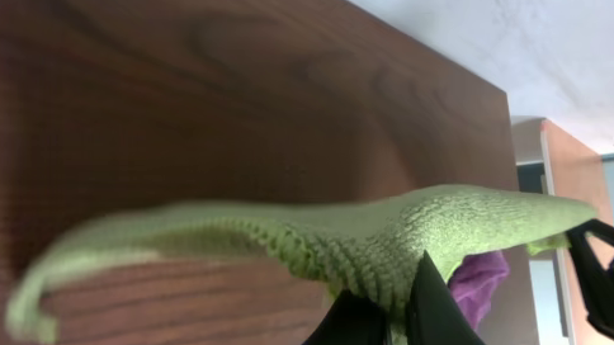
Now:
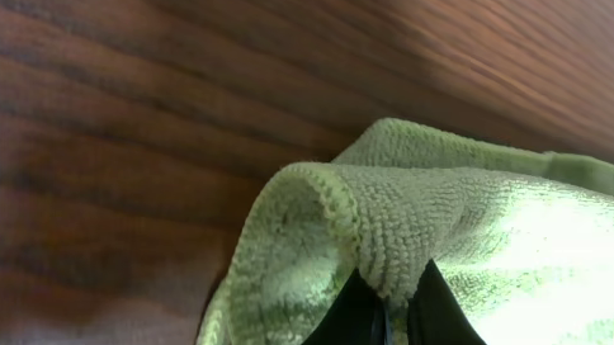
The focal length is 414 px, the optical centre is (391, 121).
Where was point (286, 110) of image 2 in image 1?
out of view
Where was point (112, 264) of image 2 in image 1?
out of view
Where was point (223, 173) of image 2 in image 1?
out of view
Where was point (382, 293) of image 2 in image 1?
on the gripper
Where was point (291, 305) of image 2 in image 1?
out of view
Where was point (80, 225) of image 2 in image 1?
out of view
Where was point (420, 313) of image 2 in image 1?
on the gripper
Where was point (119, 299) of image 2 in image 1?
out of view
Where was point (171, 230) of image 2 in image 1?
out of view
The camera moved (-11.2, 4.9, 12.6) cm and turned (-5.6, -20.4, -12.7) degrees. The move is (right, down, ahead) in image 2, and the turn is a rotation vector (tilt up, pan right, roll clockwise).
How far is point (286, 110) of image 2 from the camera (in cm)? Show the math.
In image 1: out of view, so can't triangulate
Estimated depth ≈ 11.7 cm
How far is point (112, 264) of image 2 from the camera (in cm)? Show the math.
In image 1: out of view, so can't triangulate
Estimated depth ≈ 9.3 cm
